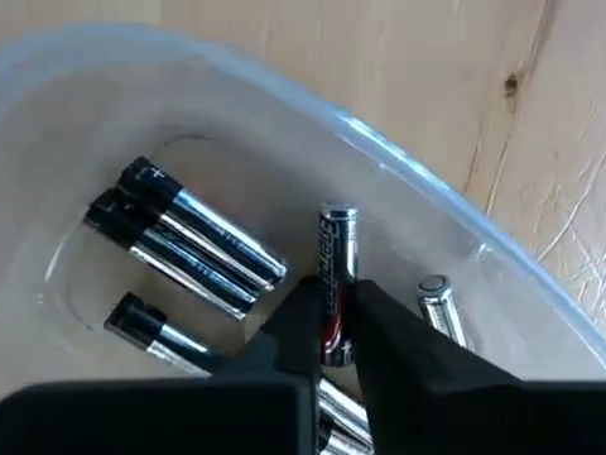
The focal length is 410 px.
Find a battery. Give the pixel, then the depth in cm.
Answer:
[337,259], 9.6 cm

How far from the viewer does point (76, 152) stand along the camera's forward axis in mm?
92

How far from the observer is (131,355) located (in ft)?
0.35

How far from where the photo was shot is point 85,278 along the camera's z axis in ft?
0.33

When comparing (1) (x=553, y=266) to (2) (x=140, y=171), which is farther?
(1) (x=553, y=266)

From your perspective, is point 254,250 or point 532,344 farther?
point 532,344

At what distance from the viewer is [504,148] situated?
10.4 centimetres

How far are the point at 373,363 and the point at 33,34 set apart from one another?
3.84 inches

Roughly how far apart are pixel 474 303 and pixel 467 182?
3.5 cm

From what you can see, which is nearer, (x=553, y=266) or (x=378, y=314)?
(x=378, y=314)

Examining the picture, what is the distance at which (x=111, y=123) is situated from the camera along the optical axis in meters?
0.09

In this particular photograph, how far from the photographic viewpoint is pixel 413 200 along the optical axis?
0.10 m

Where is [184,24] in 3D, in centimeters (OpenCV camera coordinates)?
(-2.5, -4.3, 8.8)

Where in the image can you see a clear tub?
[402, 178]

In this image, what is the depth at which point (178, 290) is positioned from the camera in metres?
0.10

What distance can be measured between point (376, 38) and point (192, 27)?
0.134ft

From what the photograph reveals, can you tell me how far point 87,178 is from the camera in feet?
0.31

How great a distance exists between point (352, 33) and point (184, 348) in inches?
3.38

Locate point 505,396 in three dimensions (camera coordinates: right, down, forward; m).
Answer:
(0.019, 0.016, 0.039)
